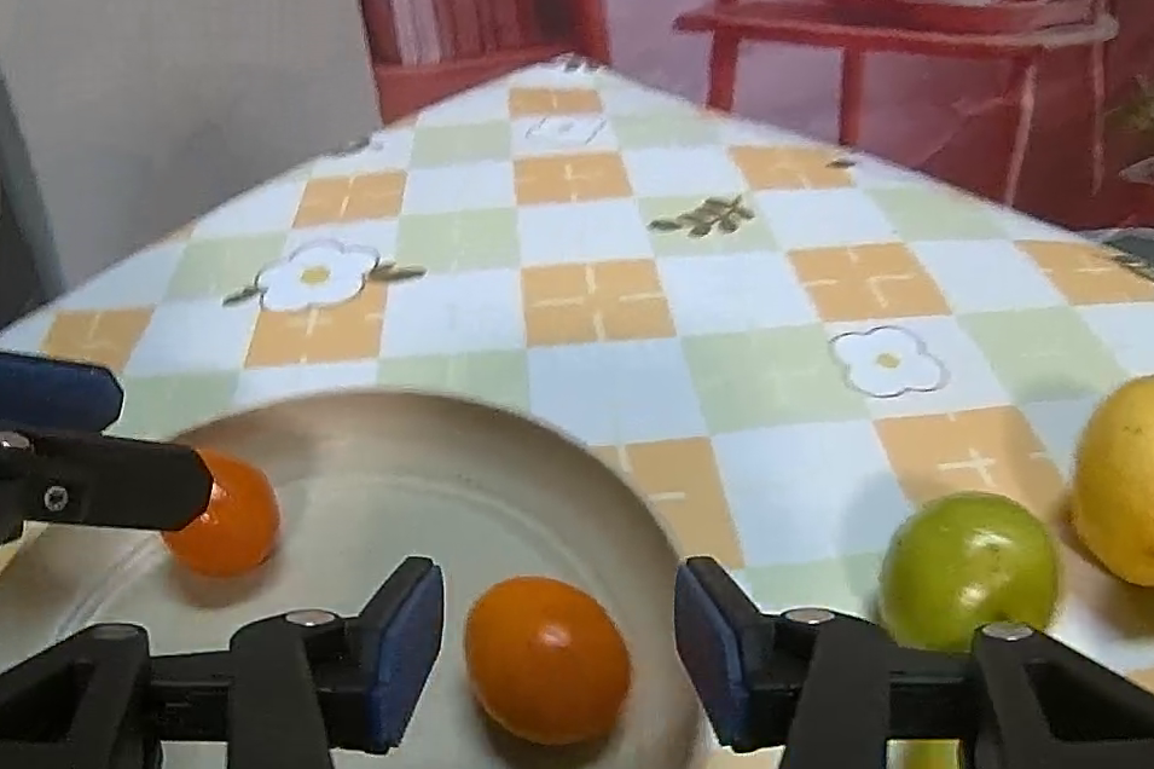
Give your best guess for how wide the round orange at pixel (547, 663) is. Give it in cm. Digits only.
3.6
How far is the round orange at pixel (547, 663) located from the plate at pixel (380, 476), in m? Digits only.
0.103
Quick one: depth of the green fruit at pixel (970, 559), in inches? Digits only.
7.4
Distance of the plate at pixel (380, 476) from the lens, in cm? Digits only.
26.9
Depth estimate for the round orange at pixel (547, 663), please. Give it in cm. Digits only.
18.5
